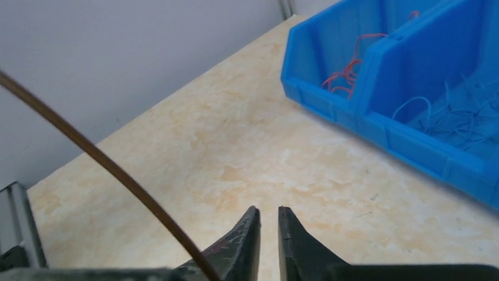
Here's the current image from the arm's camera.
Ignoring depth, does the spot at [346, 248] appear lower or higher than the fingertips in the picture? lower
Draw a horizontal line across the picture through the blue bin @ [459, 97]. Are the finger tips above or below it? below
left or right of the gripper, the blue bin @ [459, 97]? right
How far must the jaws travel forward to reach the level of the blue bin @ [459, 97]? ~9.4 in
